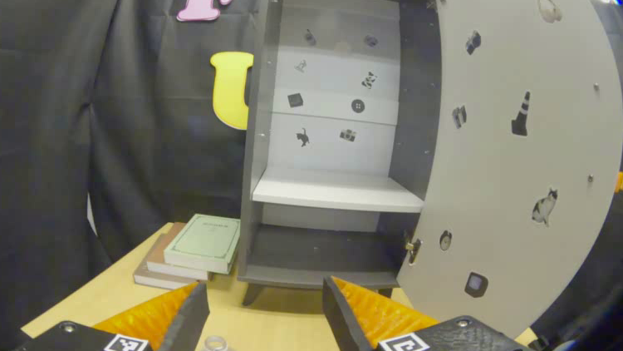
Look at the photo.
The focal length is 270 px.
Give the depth of the tall grey cabinet seen at x=334, y=125 relative to the camera. (in cm) A rough figure will do. Leave out the unit.
76
Between pixel x=329, y=340 and pixel x=312, y=257, which is at greater depth?
pixel x=312, y=257
What's the camera's distance to pixel x=225, y=155 in cm? A rough figure will do. Leave out the unit.
94
How far from the camera would you say pixel x=295, y=92 is in cm? A rough figure will do. Leave out the unit.
73
